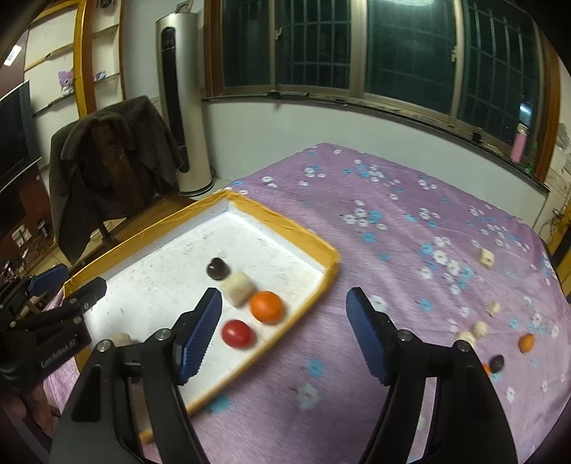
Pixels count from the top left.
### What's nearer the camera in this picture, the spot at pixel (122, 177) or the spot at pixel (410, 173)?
the spot at pixel (410, 173)

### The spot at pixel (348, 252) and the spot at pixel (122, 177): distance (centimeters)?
87.3 cm

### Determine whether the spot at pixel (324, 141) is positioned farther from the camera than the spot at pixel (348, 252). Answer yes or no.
yes

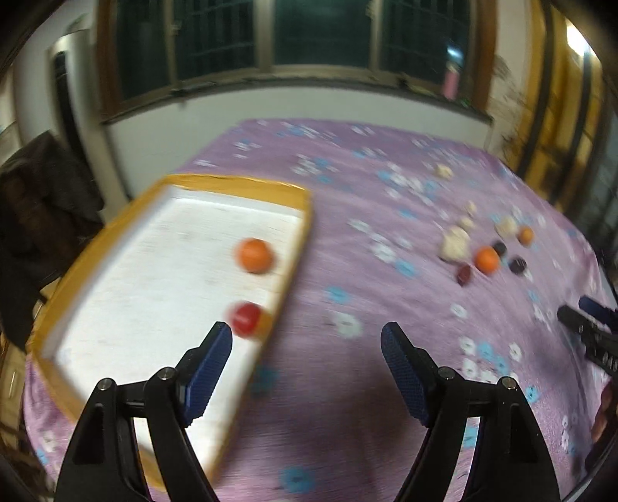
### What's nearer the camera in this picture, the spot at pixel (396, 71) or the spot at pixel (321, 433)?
the spot at pixel (321, 433)

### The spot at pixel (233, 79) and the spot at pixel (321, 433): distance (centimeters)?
149.6 cm

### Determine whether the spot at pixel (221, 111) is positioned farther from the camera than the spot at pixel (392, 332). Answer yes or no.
yes

